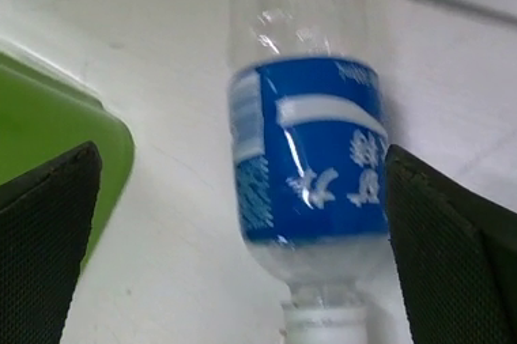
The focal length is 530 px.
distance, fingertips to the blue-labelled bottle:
5.3 cm
